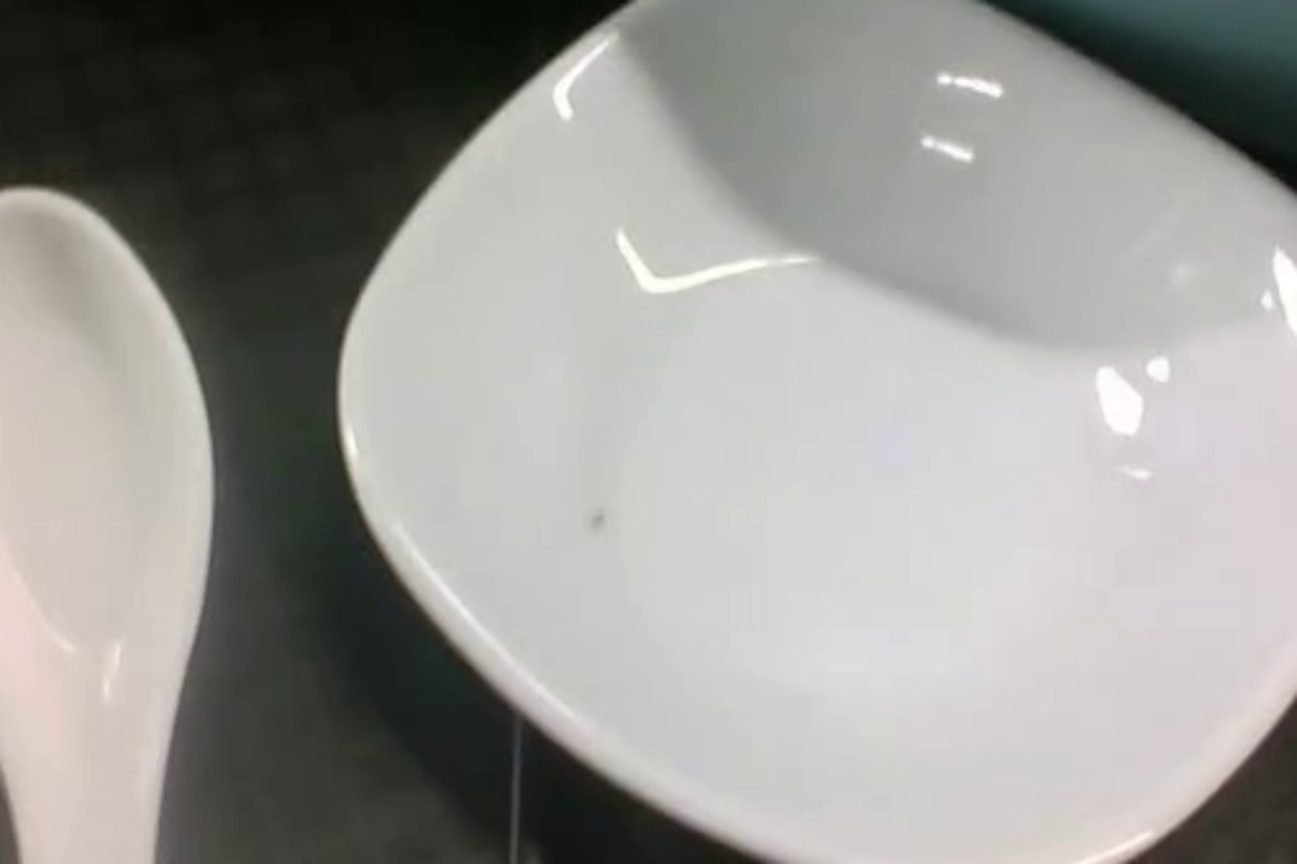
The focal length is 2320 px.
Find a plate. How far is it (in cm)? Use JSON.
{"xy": [877, 370], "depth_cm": 33.9}
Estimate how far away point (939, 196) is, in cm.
34.0
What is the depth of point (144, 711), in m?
0.301
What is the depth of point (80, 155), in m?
0.351
